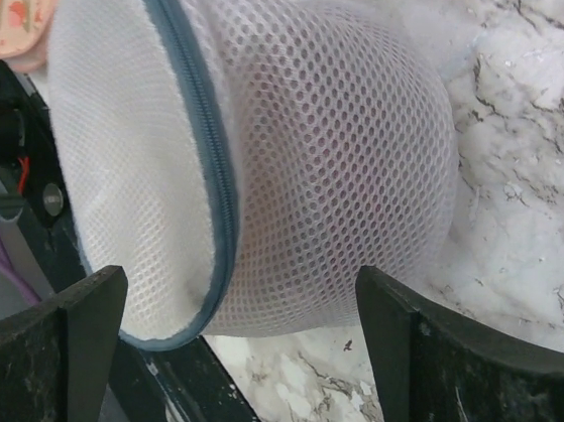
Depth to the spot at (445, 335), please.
Roughly 8.6cm.
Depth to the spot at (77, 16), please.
Roughly 18.0cm.
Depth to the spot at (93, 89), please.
Roughly 20.1cm.
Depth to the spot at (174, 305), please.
Roughly 17.4cm.
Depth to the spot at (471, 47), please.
Roughly 21.0cm.
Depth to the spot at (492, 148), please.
Roughly 20.9cm.
